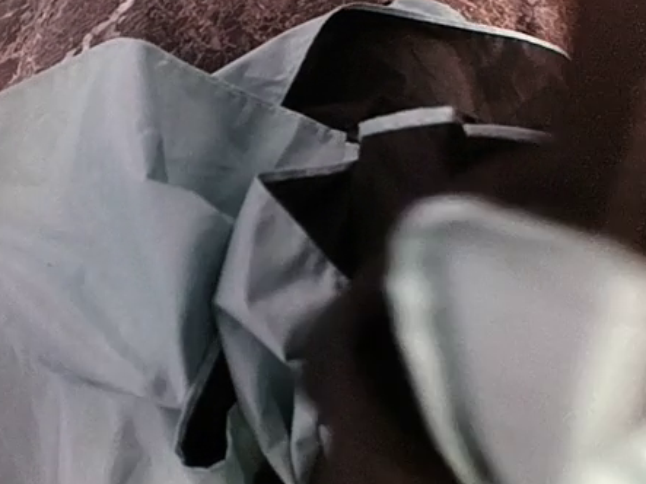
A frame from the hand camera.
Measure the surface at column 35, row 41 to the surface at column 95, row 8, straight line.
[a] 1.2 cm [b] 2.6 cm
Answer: [b]
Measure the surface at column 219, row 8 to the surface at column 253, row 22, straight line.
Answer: 1.5 cm
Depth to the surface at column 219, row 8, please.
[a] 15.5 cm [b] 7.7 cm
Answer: [a]
